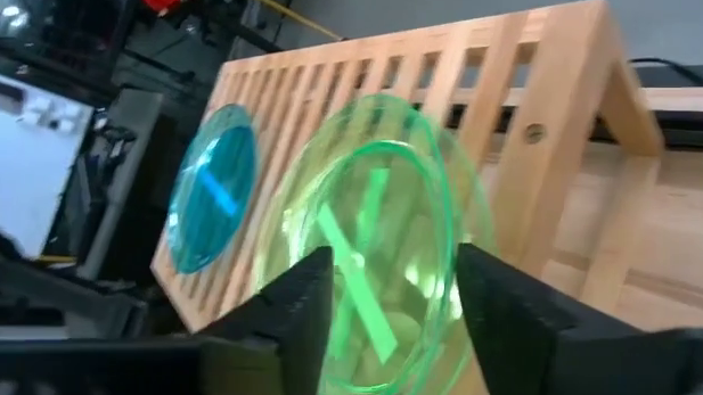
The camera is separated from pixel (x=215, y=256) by 0.314 m.
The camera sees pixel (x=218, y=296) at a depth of 0.299 m.
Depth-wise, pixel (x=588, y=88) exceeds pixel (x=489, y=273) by 0.059 m.
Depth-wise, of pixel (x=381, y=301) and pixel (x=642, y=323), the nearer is pixel (x=381, y=301).
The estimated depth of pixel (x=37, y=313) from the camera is 2.972 m.
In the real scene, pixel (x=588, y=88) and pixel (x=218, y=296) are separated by 0.282 m, point to point.
